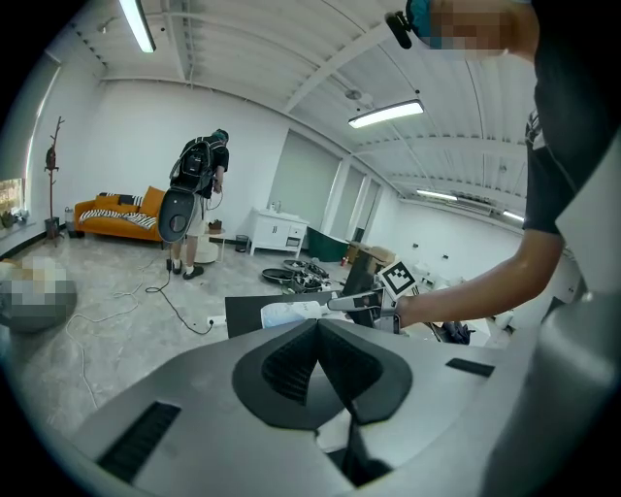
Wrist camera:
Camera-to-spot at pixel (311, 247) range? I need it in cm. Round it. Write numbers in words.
three hundred thirty-nine centimetres
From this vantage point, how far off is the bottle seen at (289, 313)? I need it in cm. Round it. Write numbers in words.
twenty-eight centimetres
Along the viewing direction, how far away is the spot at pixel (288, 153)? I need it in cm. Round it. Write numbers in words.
two hundred sixty-eight centimetres
